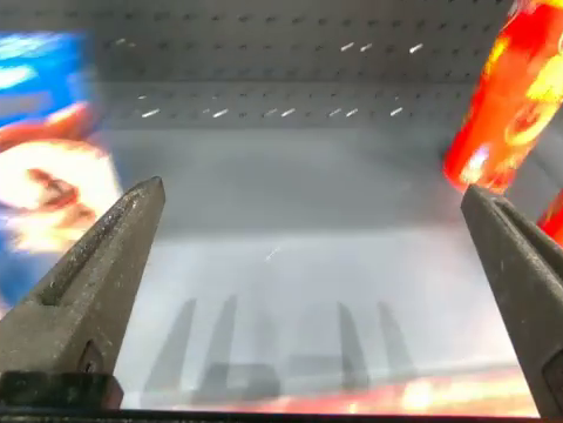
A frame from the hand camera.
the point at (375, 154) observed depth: 419 mm
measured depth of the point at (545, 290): 84 mm
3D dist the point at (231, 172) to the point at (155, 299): 152 mm
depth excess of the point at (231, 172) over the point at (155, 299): 108 mm
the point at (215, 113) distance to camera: 415 mm
